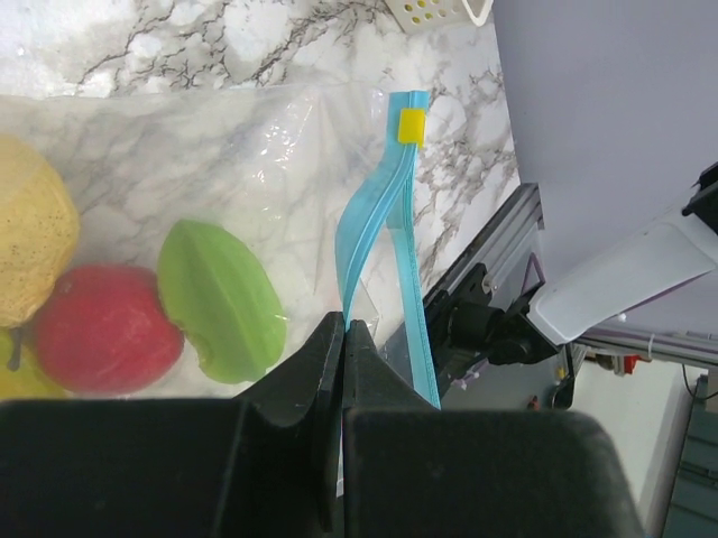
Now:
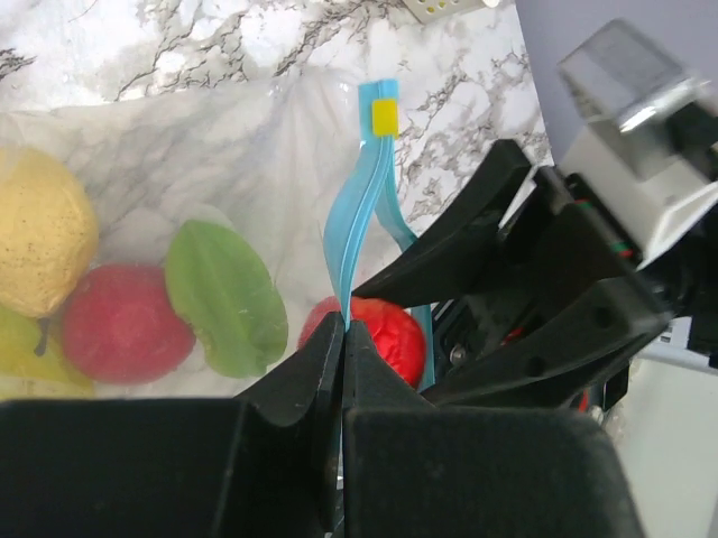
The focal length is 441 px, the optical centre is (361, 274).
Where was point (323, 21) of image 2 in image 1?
[311, 20]
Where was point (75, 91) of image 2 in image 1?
[32, 67]
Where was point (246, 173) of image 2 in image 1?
[221, 173]
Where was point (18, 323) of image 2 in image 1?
out of view
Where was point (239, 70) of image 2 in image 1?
[220, 62]
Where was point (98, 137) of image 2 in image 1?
[56, 122]
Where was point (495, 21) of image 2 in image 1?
[475, 38]
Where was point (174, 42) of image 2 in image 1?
[151, 24]
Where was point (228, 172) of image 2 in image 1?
[202, 171]
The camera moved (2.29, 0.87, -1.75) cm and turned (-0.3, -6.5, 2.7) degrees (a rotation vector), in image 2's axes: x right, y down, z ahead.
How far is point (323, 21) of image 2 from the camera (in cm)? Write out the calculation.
Same point in image 1: (311, 20)
Lens distortion: small
With the camera's turn undone = (311, 20) rotated by (0.3, 6.5, -2.7) degrees = (349, 20)
Parallax in x = 349 - 323 = 26 px
Pixels from centre = 349 - 361 = -12 px
Depth = (focal length × move right - pixels from centre × move ahead) / parallax = (441 × 2.29 - (-12) × (-1.75)) / 26 = (1009.89 - 21) / 26 = 988.89 / 26 = 38.0 cm
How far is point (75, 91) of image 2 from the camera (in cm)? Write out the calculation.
Same point in image 1: (32, 67)
Lens distortion: small
With the camera's turn undone = (32, 67) rotated by (0.3, 6.5, -2.7) degrees = (95, 93)
Parallax in x = 95 - 75 = 20 px
Pixels from centre = 95 - 361 = -266 px
Depth = (focal length × move right - pixels from centre × move ahead) / parallax = (441 × 2.29 - (-266) × (-1.75)) / 20 = (1009.89 - 465.5) / 20 = 544.39 / 20 = 27.2 cm
